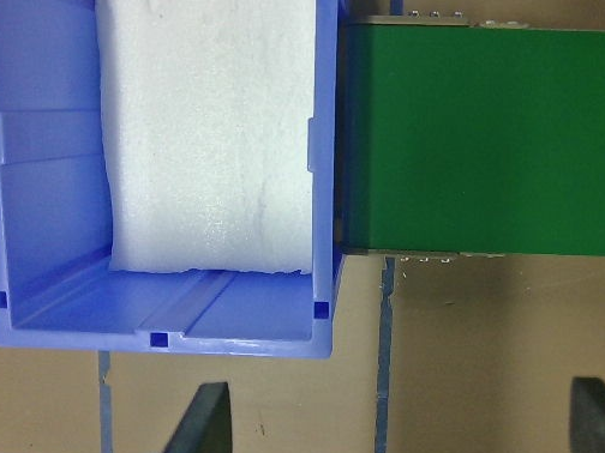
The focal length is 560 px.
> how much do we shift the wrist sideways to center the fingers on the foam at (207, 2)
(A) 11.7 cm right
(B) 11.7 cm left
(B)
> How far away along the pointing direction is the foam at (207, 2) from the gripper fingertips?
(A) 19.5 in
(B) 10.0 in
(B)
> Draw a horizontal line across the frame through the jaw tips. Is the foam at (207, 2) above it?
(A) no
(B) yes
(B)
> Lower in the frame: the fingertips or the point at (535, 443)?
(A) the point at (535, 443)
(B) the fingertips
(A)
